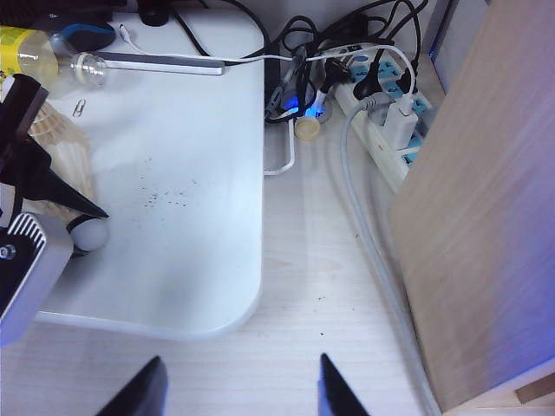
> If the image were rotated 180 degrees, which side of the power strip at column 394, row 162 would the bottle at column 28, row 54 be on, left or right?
Right.
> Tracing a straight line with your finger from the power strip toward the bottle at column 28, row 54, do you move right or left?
Left.
